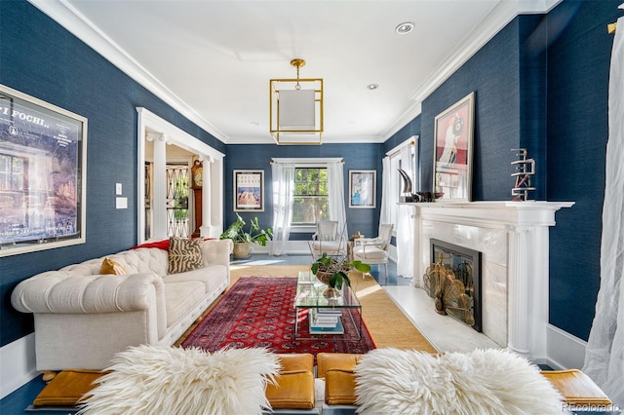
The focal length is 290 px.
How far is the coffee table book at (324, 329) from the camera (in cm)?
278.7
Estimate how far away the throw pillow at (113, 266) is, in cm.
233.6
